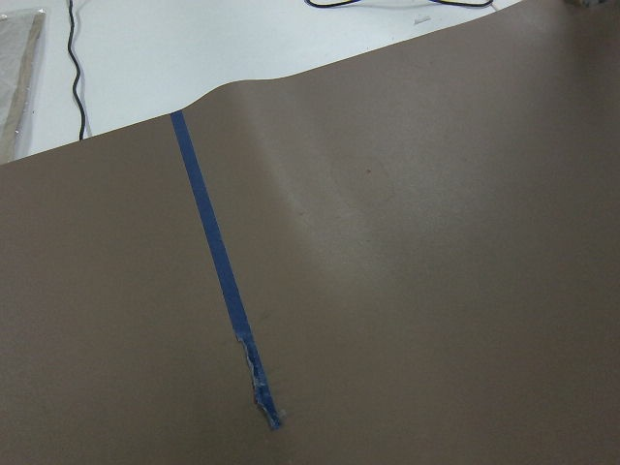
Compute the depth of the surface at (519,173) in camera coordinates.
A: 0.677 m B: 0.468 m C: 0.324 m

C

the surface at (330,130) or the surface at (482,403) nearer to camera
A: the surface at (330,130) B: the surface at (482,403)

B

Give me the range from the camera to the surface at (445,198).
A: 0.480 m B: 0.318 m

B

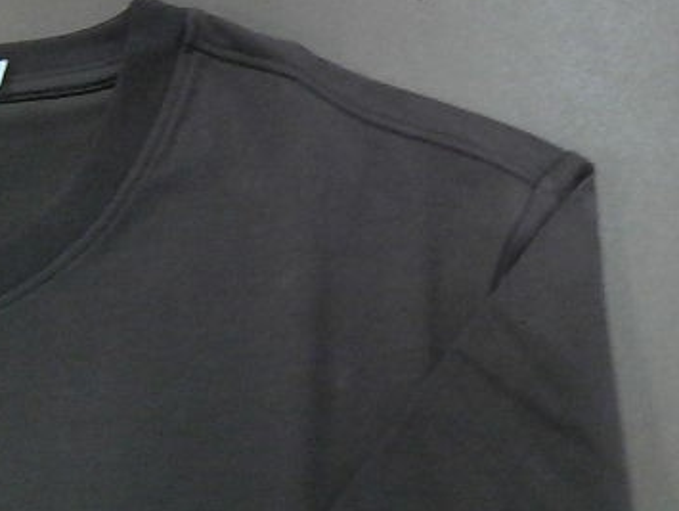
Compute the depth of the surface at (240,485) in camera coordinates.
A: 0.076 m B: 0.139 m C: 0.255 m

C

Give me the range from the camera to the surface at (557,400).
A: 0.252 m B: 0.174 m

A

